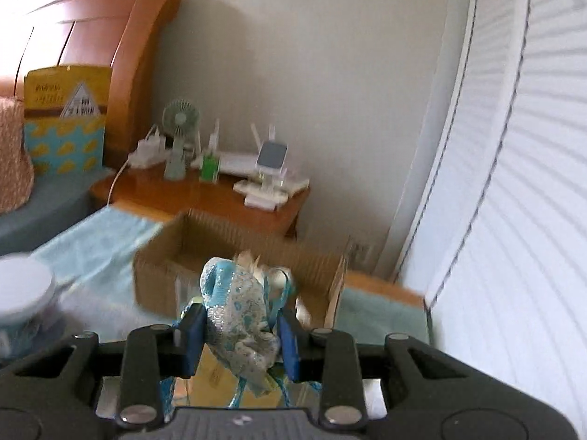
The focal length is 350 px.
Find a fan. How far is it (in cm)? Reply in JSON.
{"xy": [180, 121], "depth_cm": 85.9}
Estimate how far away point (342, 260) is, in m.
0.423
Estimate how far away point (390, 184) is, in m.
0.949
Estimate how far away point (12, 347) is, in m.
0.282
